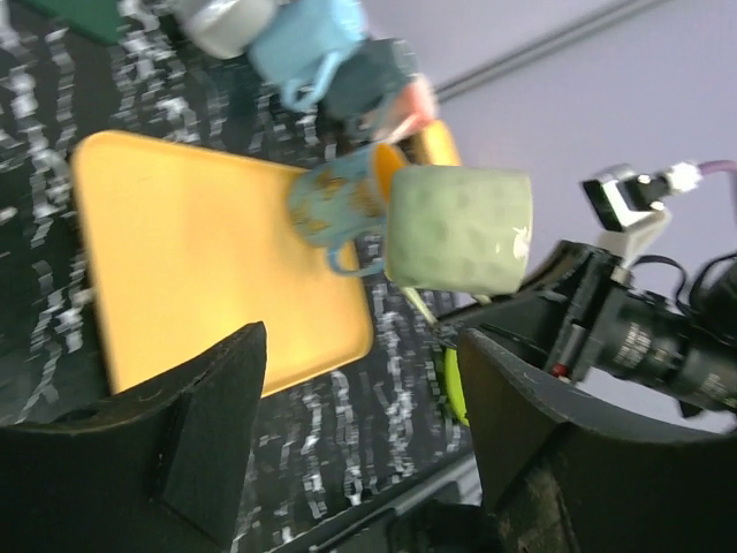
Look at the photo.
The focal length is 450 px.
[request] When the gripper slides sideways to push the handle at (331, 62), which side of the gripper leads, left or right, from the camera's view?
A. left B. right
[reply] A.
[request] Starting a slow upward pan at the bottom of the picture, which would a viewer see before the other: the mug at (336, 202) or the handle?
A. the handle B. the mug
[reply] B.
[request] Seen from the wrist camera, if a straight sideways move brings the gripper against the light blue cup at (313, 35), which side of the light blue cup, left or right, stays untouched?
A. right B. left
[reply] B.
